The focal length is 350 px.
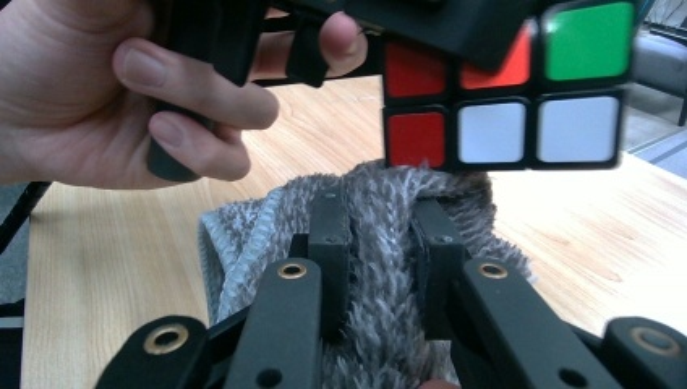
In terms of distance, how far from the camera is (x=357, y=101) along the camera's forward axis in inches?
18.51

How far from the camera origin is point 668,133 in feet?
7.197

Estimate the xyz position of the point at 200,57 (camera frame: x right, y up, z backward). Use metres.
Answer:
(-0.054, 0.053, -0.134)

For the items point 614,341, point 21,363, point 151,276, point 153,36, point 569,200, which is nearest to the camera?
point 614,341

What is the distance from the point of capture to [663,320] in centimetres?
23.2

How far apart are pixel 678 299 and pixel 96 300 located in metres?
0.382

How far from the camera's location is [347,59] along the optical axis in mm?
138

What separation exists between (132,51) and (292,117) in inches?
11.79

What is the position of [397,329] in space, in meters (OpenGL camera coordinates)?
(0.012, -0.029, -0.075)

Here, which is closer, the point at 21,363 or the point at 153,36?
the point at 153,36

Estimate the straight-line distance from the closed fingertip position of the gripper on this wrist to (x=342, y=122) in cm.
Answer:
31.7

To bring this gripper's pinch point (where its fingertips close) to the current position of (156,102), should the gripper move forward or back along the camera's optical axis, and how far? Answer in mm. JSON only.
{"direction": "forward", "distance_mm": 30}

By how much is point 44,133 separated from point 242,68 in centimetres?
9.2

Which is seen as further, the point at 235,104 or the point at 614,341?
the point at 235,104

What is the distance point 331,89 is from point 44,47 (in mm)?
402

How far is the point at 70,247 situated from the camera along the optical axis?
0.734 ft

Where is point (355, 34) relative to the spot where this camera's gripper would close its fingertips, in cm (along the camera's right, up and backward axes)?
(-0.4, 6.8, -1.9)

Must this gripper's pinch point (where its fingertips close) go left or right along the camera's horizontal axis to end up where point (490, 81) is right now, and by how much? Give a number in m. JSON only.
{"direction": "right", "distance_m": 0.027}

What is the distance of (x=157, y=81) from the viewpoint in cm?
12.1

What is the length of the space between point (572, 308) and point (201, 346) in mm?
252

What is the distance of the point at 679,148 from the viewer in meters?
1.490

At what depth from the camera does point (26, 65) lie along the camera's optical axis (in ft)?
0.370

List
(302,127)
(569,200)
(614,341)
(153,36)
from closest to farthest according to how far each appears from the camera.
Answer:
(614,341), (153,36), (569,200), (302,127)

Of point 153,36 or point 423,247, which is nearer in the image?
point 423,247

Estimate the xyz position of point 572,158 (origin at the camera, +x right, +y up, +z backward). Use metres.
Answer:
(0.057, 0.009, -0.086)

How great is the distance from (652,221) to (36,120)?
44.8 cm

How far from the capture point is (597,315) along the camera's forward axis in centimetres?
22.9
